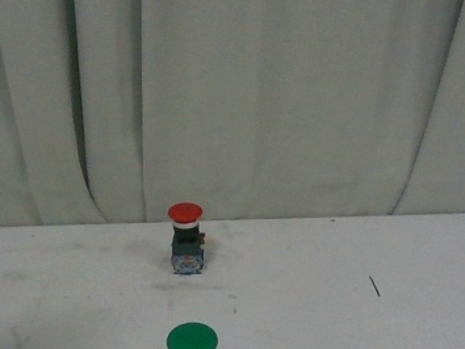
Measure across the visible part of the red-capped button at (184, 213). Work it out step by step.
Real size: about 3.7 cm
Edge pixels: (168, 213), (201, 213)
Size in the image = 201 - 168 = 33 px
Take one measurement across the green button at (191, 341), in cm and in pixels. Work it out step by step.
Real size: about 3.8 cm
Edge pixels: (167, 341), (217, 341)
Size in the image = 217 - 167 = 50 px
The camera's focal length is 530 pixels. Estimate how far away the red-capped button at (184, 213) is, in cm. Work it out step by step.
Distance from the camera = focal length * real size / size in the image = 530 * 3.7 / 33 = 59.4 cm
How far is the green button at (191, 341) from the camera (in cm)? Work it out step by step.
Distance from the camera = focal length * real size / size in the image = 530 * 3.8 / 50 = 40.3 cm
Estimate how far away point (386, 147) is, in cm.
64.7
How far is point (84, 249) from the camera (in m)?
0.665
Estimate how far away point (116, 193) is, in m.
0.684
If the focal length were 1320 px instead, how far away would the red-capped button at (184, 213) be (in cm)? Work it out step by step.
Distance from the camera = focal length * real size / size in the image = 1320 * 3.7 / 33 = 148.0 cm
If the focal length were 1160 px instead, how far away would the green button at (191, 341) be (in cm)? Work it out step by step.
Distance from the camera = focal length * real size / size in the image = 1160 * 3.8 / 50 = 88.2 cm
